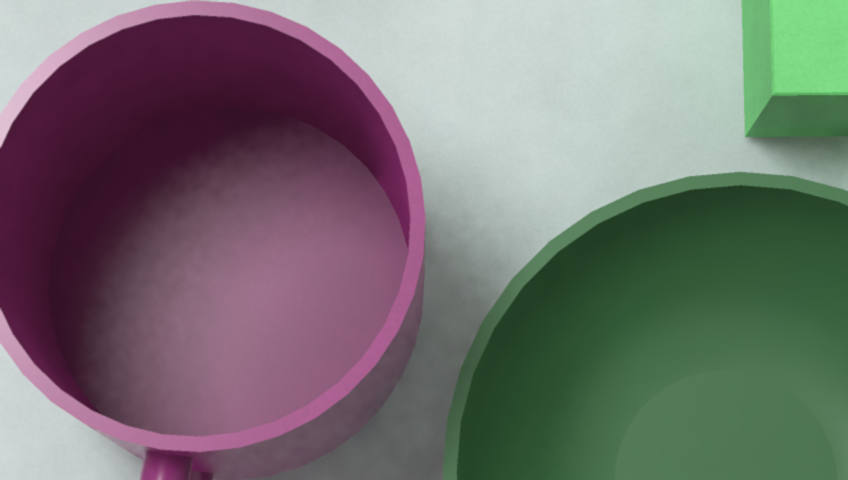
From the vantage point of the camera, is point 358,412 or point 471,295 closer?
point 358,412

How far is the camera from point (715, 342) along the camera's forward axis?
620 millimetres

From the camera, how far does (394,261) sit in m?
0.623

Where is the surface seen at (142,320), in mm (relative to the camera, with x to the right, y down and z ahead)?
(-66, 19, 621)

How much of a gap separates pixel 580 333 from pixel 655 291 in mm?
20

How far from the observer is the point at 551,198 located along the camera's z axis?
2.067 ft

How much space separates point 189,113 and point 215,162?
0.044ft

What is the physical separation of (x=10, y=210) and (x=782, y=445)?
0.188m

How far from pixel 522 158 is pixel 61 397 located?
0.152 m

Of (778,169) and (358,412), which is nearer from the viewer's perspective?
(358,412)

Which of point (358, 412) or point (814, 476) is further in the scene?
point (814, 476)

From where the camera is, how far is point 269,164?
2.056ft

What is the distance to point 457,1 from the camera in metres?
0.637

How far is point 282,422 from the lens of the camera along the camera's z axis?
1.715ft

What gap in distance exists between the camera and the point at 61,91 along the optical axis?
549 millimetres

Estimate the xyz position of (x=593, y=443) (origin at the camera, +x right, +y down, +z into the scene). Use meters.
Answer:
(0.039, 0.047, 0.617)

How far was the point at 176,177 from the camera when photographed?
62.6 centimetres

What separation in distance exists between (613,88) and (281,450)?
5.25 inches

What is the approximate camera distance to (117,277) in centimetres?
62.3

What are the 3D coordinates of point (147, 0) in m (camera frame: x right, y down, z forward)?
(-0.066, -0.057, 0.637)

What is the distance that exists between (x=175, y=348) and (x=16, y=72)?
0.254ft
